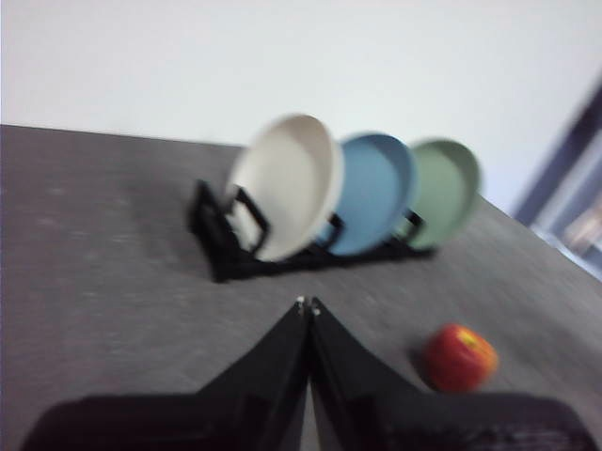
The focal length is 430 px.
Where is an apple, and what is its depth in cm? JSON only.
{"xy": [460, 357], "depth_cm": 45.5}
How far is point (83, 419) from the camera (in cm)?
5.4
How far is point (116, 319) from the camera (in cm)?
42.6
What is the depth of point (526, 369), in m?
0.569
